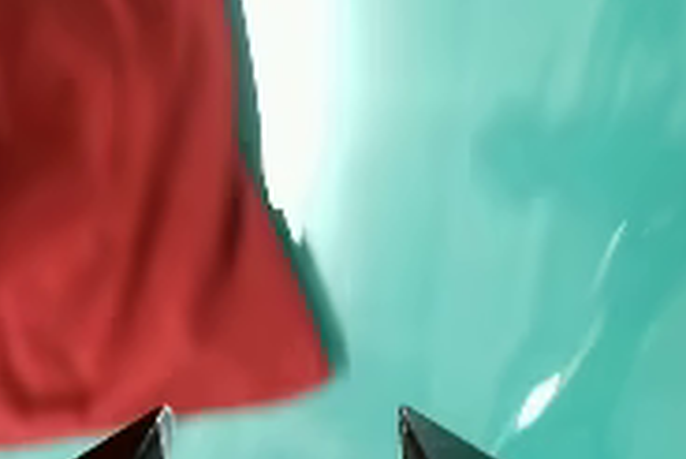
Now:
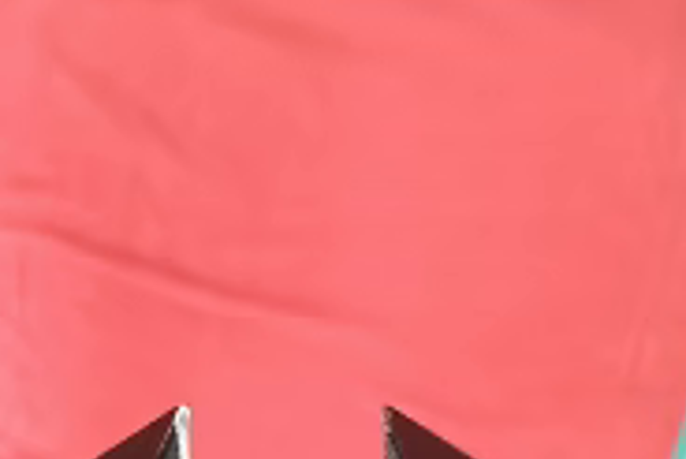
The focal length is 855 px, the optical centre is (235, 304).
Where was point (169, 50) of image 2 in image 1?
out of view
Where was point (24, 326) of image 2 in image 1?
out of view
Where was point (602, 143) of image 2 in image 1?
out of view
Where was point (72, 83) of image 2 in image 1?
out of view
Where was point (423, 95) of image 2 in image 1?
out of view
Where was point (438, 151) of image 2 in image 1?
out of view
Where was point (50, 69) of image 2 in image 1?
out of view
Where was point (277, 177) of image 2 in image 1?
out of view
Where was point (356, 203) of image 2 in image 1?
out of view
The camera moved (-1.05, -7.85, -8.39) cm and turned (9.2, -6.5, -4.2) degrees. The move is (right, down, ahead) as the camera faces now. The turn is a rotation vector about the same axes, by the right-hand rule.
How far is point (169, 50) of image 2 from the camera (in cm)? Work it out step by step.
Match in image 1: out of view, so can't triangulate
Estimated depth ~ 39.8 cm
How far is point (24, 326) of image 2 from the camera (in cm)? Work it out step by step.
Match in image 1: out of view, so can't triangulate
Estimated depth ~ 46.9 cm
